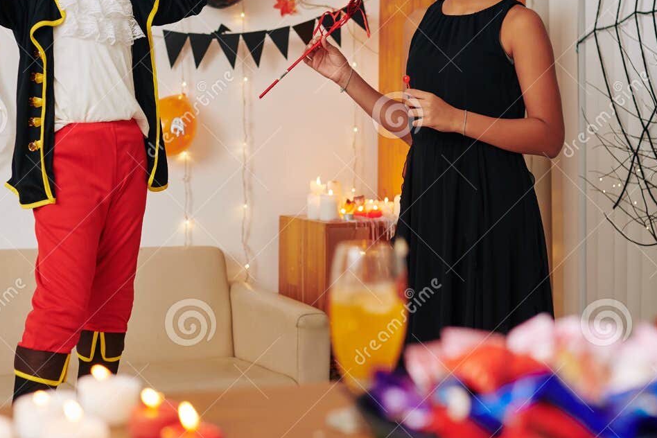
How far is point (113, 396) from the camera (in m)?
0.877
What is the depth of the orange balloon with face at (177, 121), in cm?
317.4
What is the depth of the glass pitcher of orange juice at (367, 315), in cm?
77.4
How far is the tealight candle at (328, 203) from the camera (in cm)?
324.6
